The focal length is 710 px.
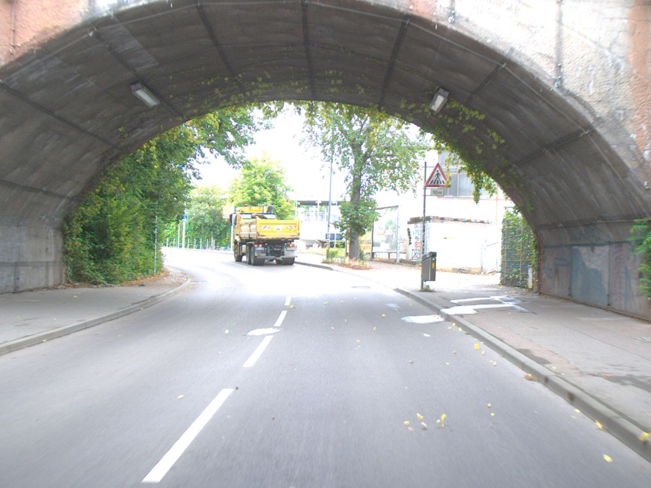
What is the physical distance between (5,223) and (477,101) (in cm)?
1144

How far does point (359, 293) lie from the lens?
72.3 feet

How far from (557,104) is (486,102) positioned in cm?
278

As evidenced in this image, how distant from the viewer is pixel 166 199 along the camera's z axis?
3130 centimetres

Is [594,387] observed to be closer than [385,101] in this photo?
Yes

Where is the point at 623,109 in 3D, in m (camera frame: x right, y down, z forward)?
(5.27, -2.26, 12.36)

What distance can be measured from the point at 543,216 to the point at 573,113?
675 centimetres

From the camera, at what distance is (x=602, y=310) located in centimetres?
1516

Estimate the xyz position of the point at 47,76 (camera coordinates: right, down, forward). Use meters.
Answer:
(-5.26, -3.03, 13.86)

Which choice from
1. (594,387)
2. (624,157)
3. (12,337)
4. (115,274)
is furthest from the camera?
(115,274)

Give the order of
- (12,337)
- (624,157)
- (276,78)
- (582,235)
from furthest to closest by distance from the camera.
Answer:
(276,78) → (582,235) → (624,157) → (12,337)

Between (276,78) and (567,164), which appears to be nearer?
(567,164)

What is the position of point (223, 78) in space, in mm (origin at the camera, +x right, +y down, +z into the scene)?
(-2509, -3894, 17710)

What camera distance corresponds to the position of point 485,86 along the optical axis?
1447 cm

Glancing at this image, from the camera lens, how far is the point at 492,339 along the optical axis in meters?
11.1

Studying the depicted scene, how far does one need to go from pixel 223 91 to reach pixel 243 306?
5.43 meters

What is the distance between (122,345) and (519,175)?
1134 cm

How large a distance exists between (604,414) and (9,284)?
15336mm

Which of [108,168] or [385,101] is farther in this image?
[108,168]

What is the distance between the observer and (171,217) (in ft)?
107

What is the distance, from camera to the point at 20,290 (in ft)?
60.3

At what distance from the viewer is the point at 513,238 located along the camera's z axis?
24708 millimetres

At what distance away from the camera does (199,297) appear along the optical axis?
21783 mm
